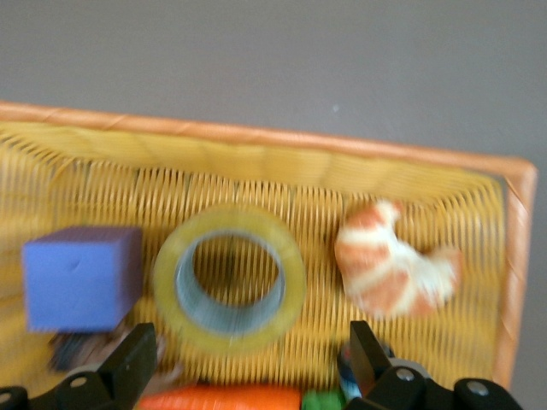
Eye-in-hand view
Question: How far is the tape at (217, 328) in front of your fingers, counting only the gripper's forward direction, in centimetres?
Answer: 8.2 cm

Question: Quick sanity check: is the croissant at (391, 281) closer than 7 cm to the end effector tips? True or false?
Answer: false

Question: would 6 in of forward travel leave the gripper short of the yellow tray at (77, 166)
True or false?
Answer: false

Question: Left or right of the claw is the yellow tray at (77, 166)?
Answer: left

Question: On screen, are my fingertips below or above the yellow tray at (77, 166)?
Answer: below

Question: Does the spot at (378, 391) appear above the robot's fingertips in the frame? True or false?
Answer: false

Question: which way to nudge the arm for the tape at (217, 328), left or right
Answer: left

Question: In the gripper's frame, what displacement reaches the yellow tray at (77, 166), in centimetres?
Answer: left by 14.8 cm, up by 7.9 cm, forward by 11.2 cm

